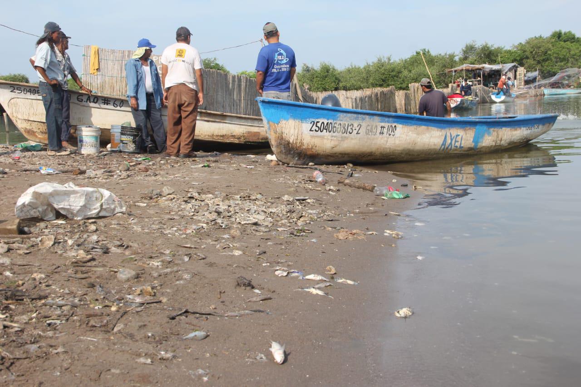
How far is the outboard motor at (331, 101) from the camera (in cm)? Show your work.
Opposite edges: (320, 103), (341, 105)
Physical size ≈ 36.3 cm
Apparent size = √((341 - 320)² + (105 - 103)²) = 21 px
Focal length ≈ 500 px
Distance = focal length · physical size / apparent size = 500 · 36.3 / 21 = 864.3 cm
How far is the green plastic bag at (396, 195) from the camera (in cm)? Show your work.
Opposite edges: (383, 195), (410, 195)
Physical size ≈ 31.5 cm
Apparent size = 410 - 383 = 27 px
Distance = focal length · physical size / apparent size = 500 · 31.5 / 27 = 583.3 cm
